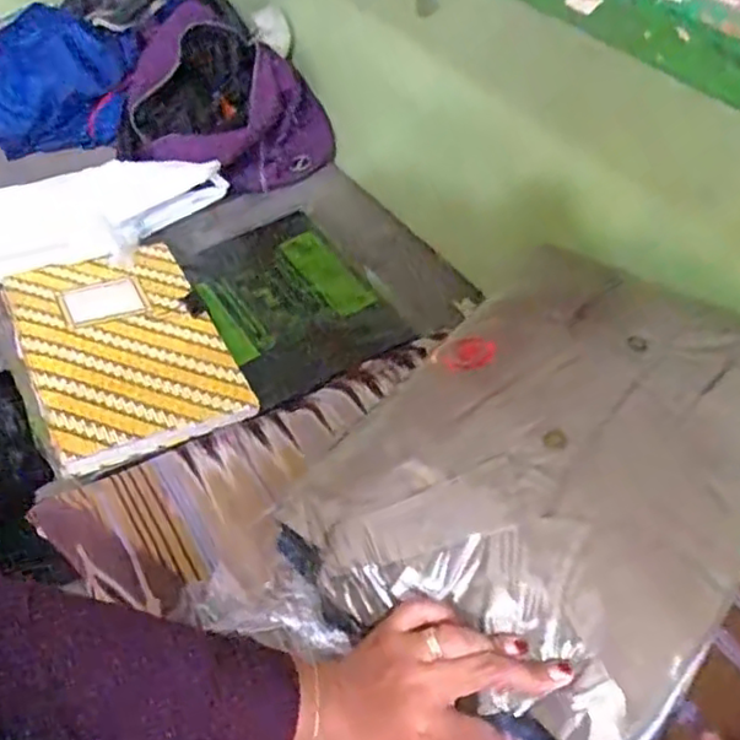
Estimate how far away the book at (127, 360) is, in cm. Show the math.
Endpoints: (28, 386), (212, 320)
True span ≈ 21.6 cm
Apparent span = √((212 − 28)² + (386 − 320)²) = 195 px
Focal length ≈ 740 px
Depth = focal length × true span ÷ apparent span = 740 × 21.6 ÷ 195 = 82.0 cm
